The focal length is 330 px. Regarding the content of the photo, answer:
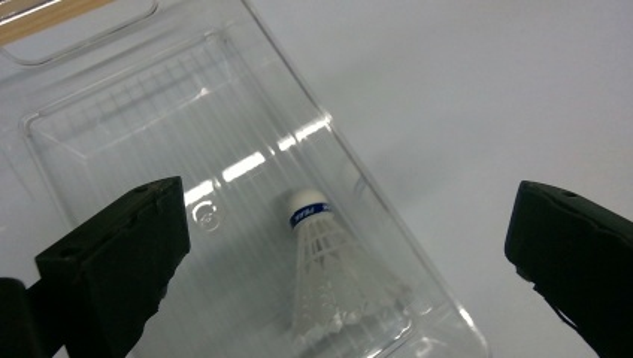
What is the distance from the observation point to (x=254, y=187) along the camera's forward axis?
215mm

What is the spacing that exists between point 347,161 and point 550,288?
156 mm

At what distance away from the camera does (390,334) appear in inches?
7.70

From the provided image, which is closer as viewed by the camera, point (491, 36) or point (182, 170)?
point (182, 170)

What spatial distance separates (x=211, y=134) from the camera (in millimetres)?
222

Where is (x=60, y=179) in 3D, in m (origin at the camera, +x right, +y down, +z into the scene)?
(-0.166, 0.000, 0.208)

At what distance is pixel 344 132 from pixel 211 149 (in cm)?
9.2

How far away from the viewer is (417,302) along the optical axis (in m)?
0.202

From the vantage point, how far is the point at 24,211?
202 mm

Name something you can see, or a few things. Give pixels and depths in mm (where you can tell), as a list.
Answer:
- clear tray [112,142]
- shuttlecock [321,275]: 203 mm

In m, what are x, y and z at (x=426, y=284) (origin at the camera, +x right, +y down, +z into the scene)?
(0.069, 0.066, 0.205)

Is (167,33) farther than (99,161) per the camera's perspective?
Yes

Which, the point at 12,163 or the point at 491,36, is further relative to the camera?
the point at 491,36

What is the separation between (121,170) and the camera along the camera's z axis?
0.212 m

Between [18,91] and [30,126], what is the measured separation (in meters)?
0.028

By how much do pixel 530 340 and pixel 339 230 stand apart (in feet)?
0.447

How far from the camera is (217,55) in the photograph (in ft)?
0.779

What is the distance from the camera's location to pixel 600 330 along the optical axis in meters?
0.065
